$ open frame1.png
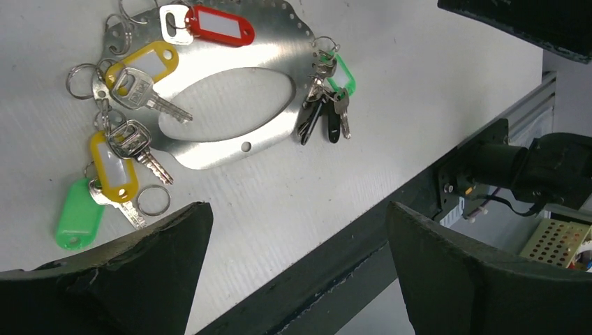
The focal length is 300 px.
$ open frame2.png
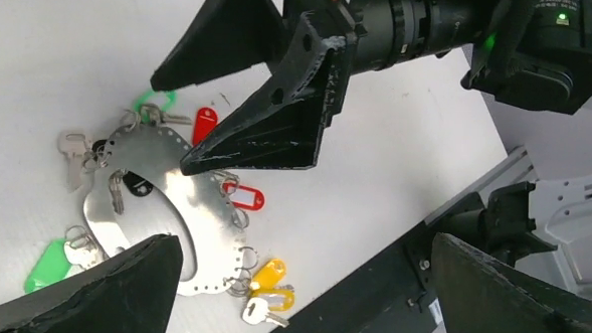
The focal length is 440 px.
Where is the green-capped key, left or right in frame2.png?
left
